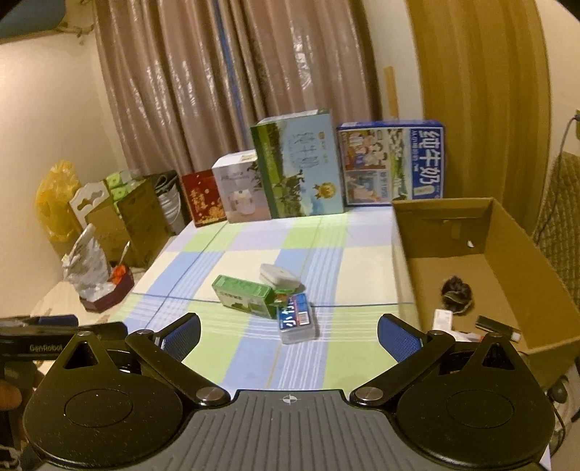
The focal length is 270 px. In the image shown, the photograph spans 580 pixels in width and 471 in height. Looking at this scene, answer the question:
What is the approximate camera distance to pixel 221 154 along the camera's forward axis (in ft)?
5.414

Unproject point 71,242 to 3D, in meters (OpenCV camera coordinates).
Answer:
(-1.290, -0.049, 1.231)

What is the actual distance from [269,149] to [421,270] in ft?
1.483

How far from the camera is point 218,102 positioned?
1419 mm

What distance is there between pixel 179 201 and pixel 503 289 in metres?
1.749

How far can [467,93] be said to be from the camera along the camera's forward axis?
54.6cm

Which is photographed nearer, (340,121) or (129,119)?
(340,121)

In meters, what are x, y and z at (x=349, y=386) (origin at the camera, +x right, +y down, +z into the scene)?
(0.081, 0.180, 0.323)

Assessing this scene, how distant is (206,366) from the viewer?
390mm

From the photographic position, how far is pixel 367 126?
23.78 inches

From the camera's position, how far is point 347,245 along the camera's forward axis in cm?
59.3

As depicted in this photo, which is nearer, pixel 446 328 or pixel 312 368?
pixel 446 328

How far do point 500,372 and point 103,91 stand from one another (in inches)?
94.27

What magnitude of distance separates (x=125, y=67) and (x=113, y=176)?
865mm

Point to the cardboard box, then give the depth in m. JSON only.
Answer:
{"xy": [482, 261], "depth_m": 0.446}

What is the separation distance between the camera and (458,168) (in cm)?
67.9

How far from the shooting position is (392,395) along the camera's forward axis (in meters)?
0.056

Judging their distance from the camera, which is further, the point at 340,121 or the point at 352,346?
the point at 340,121
